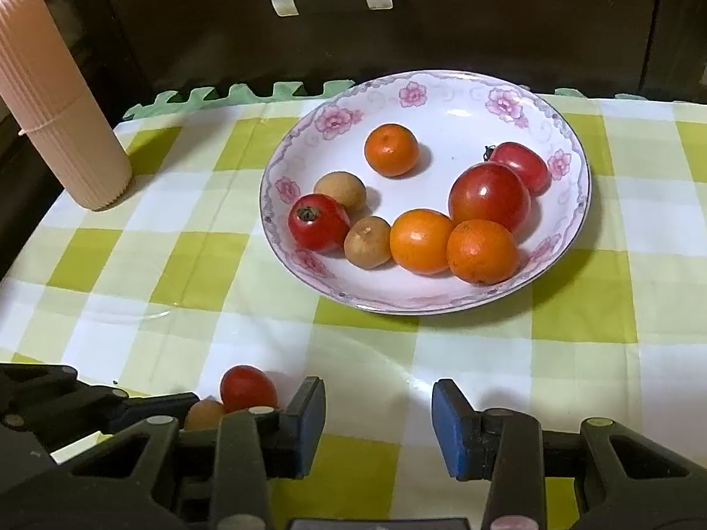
Input: Which way should a wrist camera swing, left or right, to re-center its view from the small red tomato at [318, 221] to the tall pink ribbed cylinder at [17, 43]?
Output: Left.
Input: Which of the orange at [419, 235] or the tall pink ribbed cylinder at [17, 43] has the larger y coordinate if y increases upward in the image?
Output: The tall pink ribbed cylinder.
Input: Were the wrist camera rolled upside down about its lens axis, would the orange at [419, 235] show up to the left or right of the tall pink ribbed cylinder at [17, 43]?
Output: Left.
